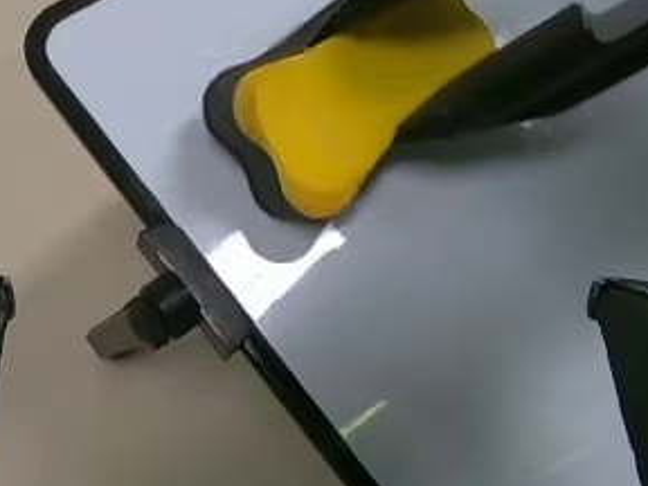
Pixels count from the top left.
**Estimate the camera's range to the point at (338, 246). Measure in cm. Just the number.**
19.9

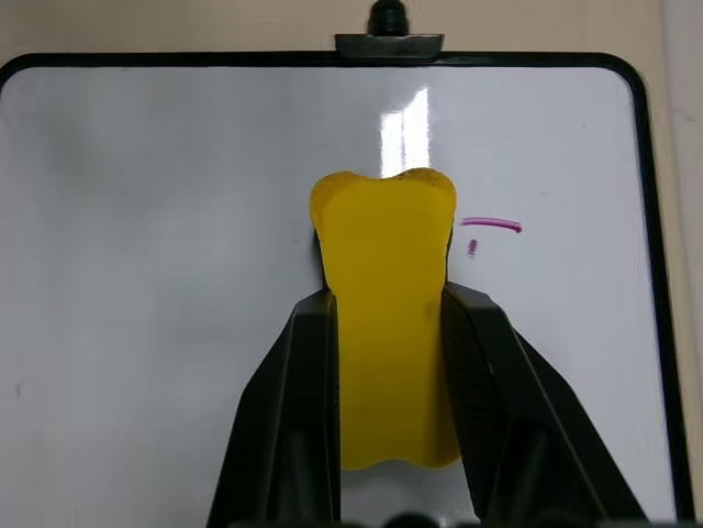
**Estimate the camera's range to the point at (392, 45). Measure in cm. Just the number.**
12.8

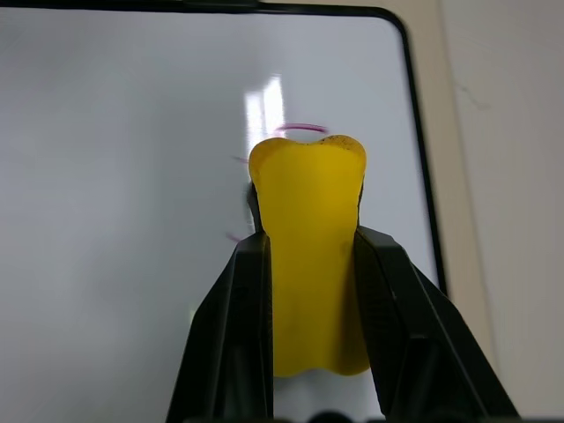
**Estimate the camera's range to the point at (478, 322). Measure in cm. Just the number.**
12.8

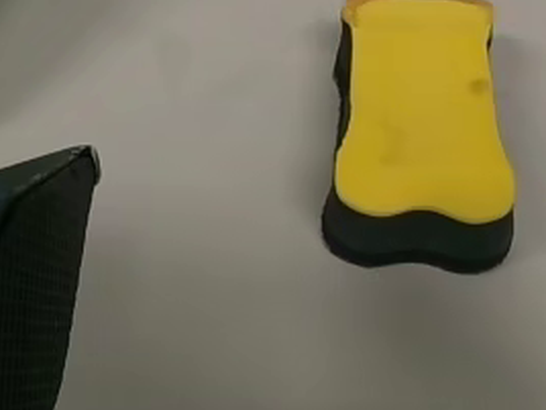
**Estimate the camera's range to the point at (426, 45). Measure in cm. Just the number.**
17.7

